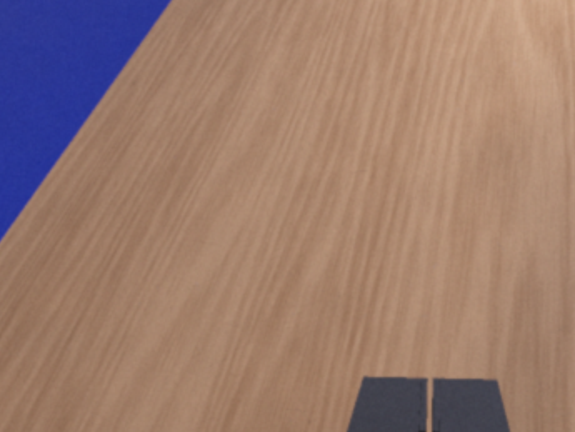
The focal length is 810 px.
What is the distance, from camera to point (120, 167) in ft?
2.624

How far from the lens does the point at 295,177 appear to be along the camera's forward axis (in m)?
0.671

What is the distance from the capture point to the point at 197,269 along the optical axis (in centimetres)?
62.7

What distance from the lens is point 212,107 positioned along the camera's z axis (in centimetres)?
82.4

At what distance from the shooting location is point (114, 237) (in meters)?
0.708

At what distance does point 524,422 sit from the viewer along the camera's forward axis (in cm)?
40.4
